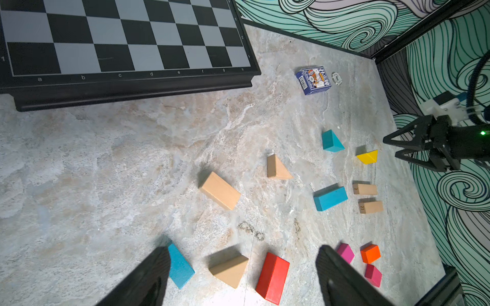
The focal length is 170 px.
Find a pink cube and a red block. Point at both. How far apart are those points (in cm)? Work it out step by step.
Pink cube: at (344, 250), depth ≈ 35.8 cm
Red block: at (269, 287), depth ≈ 26.3 cm
Offset in the image plane ≈ 17.2 cm
Depth offset = 35.8 - 26.3 = 9.5 cm
Straight-line distance = √(offset in the image plane² + depth offset²) = √(17.2² + 9.5²) = 19.6 cm
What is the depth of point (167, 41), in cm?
27.1
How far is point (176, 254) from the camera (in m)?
0.226
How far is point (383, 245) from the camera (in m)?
0.432
